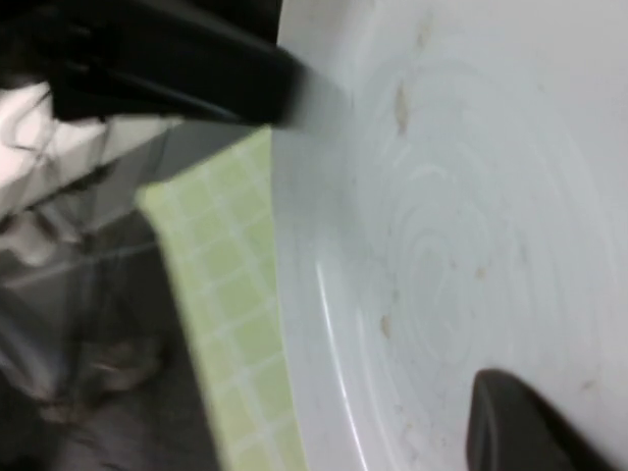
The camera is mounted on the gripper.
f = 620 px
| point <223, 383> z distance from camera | 43 centimetres |
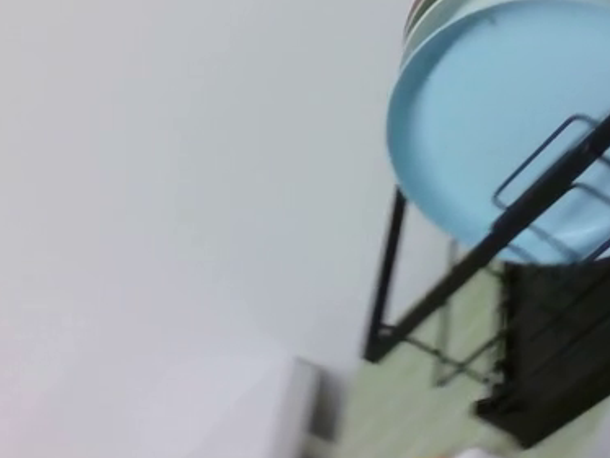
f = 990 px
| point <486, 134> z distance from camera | 59 centimetres |
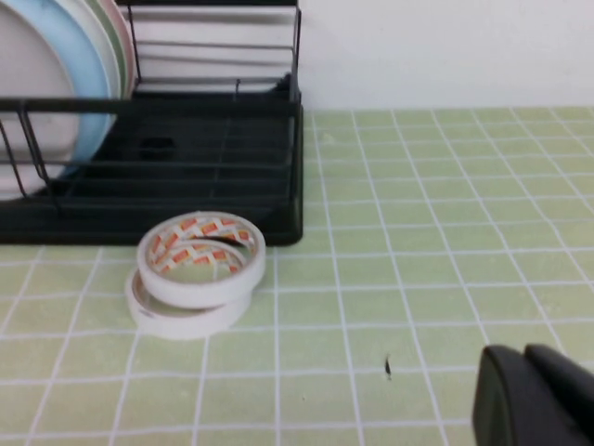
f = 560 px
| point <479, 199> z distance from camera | 55 centimetres |
